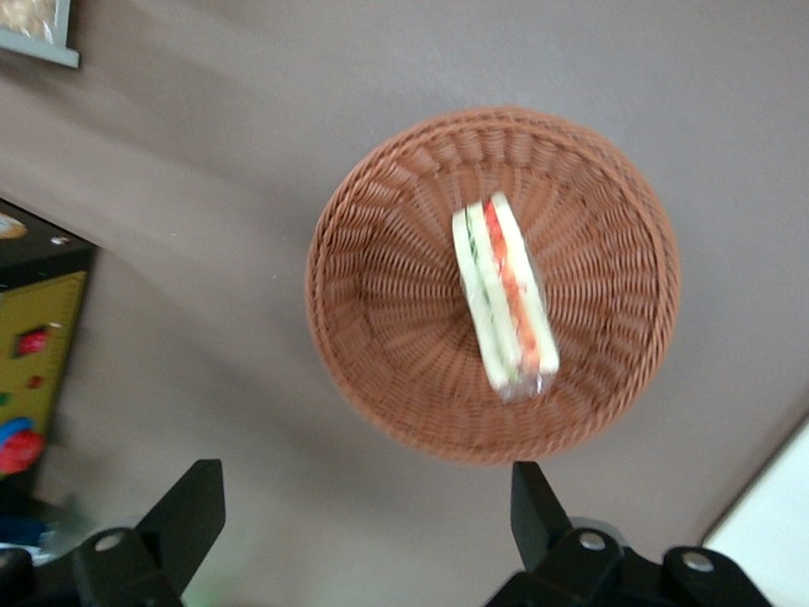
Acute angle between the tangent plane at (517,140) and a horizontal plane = 60°
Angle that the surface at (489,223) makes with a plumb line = 37°
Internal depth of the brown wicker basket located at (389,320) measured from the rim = 47 mm
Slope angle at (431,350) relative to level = 1°
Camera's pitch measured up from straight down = 17°
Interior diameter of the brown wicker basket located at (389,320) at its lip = 273 mm
